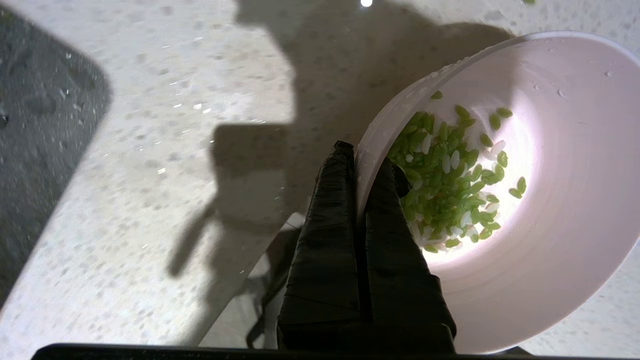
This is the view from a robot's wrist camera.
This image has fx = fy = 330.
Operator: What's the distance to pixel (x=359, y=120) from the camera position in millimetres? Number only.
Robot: 174
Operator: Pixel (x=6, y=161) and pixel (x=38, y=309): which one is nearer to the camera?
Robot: pixel (x=6, y=161)
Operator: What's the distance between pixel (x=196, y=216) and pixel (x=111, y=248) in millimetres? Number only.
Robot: 50
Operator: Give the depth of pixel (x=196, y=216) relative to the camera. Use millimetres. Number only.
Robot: 179
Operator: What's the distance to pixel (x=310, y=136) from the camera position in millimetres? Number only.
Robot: 174
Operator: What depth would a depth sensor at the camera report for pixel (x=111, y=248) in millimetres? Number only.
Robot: 178
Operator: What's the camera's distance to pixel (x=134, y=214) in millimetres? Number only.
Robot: 174
